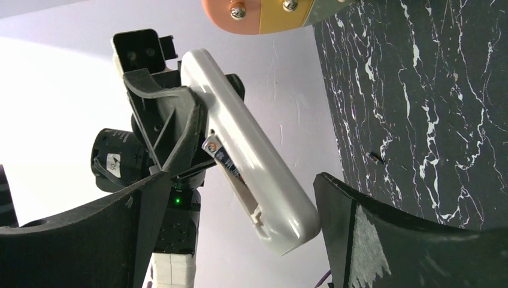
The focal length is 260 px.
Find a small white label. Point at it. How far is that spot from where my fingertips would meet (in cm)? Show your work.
Where the fingertips would meet: at (240, 177), depth ≈ 14.9 cm
Small white label: at (113, 157), depth ≈ 27.3 cm
Ahead = object depth - fingertip depth = 27.3 - 14.9 = 12.4 cm
Right of the fingertips ≈ -14.1 cm
Down from the fingertips ≈ -0.6 cm
Distance = sqrt(ahead^2 + right^2 + down^2) = sqrt(12.4^2 + (-14.1)^2 + (-0.6)^2) = 18.8 cm
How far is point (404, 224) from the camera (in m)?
0.073
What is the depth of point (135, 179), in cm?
28.1
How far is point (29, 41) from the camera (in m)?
0.704
